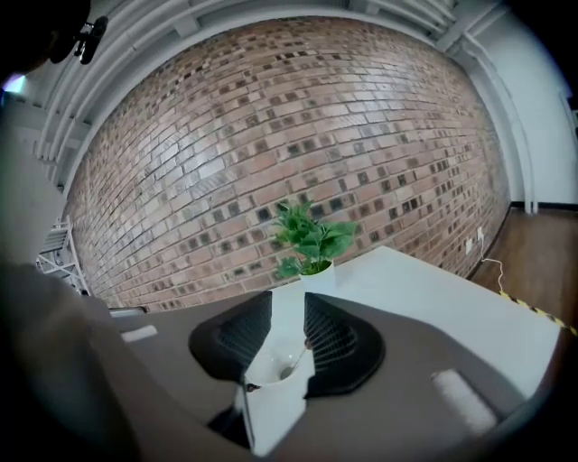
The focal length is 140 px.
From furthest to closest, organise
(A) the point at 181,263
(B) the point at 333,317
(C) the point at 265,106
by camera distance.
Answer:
(A) the point at 181,263, (C) the point at 265,106, (B) the point at 333,317

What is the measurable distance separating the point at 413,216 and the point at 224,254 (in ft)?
2.751

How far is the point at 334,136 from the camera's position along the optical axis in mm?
458

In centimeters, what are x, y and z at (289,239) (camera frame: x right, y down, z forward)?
(-0.3, 3.3, 36.4)

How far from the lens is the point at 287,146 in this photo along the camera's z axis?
461 millimetres

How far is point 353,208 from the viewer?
493 mm

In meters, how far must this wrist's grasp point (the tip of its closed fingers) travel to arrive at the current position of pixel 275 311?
0.351

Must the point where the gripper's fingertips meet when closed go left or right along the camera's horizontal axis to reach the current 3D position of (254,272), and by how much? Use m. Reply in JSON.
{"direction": "left", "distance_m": 0.136}

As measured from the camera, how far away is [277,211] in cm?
48.9

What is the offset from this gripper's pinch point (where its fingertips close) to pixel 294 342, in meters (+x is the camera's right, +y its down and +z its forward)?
(0.017, 0.204, 0.145)

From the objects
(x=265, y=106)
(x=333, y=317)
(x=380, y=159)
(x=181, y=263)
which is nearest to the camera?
(x=333, y=317)

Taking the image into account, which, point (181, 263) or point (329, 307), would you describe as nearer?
point (329, 307)

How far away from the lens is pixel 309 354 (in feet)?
0.690

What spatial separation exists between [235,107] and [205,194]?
38.3 cm

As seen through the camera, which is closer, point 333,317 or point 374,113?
point 333,317

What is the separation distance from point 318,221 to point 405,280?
333 mm

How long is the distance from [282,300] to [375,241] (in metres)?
0.431

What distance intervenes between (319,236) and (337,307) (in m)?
0.266

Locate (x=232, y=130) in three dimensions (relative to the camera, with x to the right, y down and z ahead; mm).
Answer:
(-227, -382, 446)

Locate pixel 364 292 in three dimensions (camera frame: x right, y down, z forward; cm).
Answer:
(19.9, 17.6, 32.1)

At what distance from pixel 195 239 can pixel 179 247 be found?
103mm

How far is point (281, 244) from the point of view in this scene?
504mm

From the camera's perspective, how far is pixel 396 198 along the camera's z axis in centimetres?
49.0

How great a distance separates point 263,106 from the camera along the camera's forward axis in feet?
1.430

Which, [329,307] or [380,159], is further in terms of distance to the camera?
[380,159]

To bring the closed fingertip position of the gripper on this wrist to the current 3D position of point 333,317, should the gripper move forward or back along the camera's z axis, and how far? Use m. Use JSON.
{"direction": "back", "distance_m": 0.040}

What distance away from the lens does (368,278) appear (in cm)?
37.0
